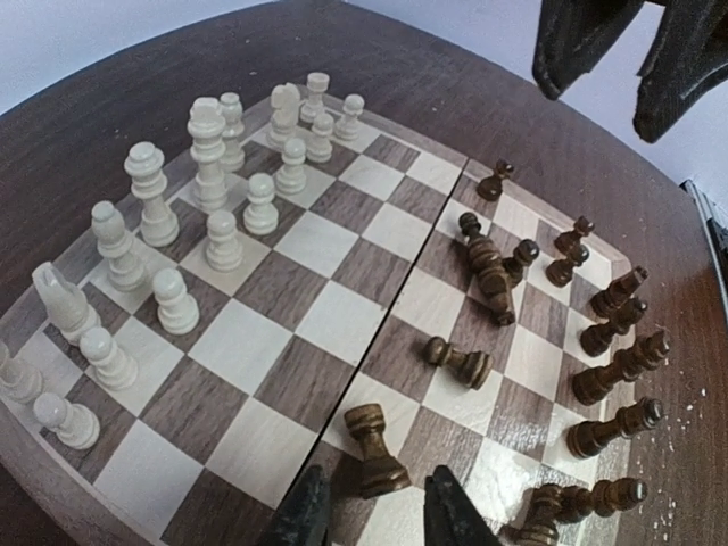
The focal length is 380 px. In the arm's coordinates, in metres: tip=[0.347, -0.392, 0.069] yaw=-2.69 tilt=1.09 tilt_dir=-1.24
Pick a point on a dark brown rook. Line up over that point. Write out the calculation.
Dark brown rook: pixel (385, 477)
Where the gripper would land: (364, 490)
Gap right in the picture ≈ 0.005 m
Gap up in the picture ≈ 0.004 m
Picture right, in the arm's axes = (cos(yaw), sin(yaw)) = (cos(-2.69), sin(-2.69)) = (-0.900, -0.436)
Picture up, in the arm's axes = (-sin(yaw), cos(yaw)) = (0.436, -0.900)
Move = gap right × picture right + gap up × picture up = 0.005 × (-0.900, -0.436) + 0.004 × (0.436, -0.900) = (-0.003, -0.006) m
Goal = tip + move = (0.347, -0.392) + (-0.003, -0.006) = (0.344, -0.398) m
Length of the move = √((-0.003)² + (-0.006)²) = 0.007 m
Lined up before the move (within 0.02 m)? 0.007 < 0.02, so yes
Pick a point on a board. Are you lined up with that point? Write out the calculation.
Board: pixel (312, 332)
Where the gripper would land: (364, 490)
Gap right in the picture ≈ -0.020 m
Gap up in the picture ≈ 0.061 m
Picture right, in the arm's axes = (cos(yaw), sin(yaw)) = (cos(-2.69), sin(-2.69)) = (-0.900, -0.436)
Picture up, in the arm's axes = (-sin(yaw), cos(yaw)) = (0.436, -0.900)
Move = gap right × picture right + gap up × picture up = -0.020 × (-0.900, -0.436) + 0.061 × (0.436, -0.900) = (0.045, -0.046) m
Goal = tip + move = (0.347, -0.392) + (0.045, -0.046) = (0.392, -0.438) m
Length of the move = √(0.045² + (-0.046)²) = 0.064 m
Lined up (within 0.02 m)? 0.064 ≥ 0.02, so no
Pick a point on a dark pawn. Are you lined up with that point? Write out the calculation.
Dark pawn: pixel (597, 336)
Where the gripper would land: (364, 490)
Gap right in the picture ≈ 0.120 m
Gap up in the picture ≈ 0.071 m
Picture right, in the arm's axes = (cos(yaw), sin(yaw)) = (cos(-2.69), sin(-2.69)) = (-0.900, -0.436)
Picture up, in the arm's axes = (-sin(yaw), cos(yaw)) = (0.436, -0.900)
Move = gap right × picture right + gap up × picture up = 0.120 × (-0.900, -0.436) + 0.071 × (0.436, -0.900) = (-0.077, -0.116) m
Goal = tip + move = (0.347, -0.392) + (-0.077, -0.116) = (0.270, -0.508) m
Length of the move = √((-0.077)² + (-0.116)²) = 0.139 m
Lined up (within 0.02 m)? 0.139 ≥ 0.02, so no
